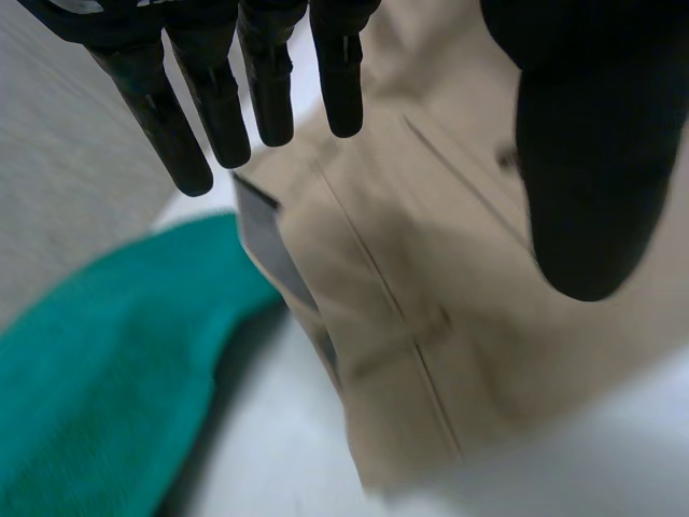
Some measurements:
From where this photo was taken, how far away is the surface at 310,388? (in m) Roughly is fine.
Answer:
0.25 metres
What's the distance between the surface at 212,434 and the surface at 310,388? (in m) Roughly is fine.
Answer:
0.08 metres
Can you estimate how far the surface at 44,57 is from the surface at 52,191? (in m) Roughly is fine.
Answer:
0.18 metres
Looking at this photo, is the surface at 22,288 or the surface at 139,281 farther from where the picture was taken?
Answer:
the surface at 22,288
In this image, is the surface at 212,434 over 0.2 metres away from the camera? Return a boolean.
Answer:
true
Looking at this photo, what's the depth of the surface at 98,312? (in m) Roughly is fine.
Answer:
0.28 metres
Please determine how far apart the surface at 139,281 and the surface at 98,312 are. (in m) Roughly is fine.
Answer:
0.04 metres
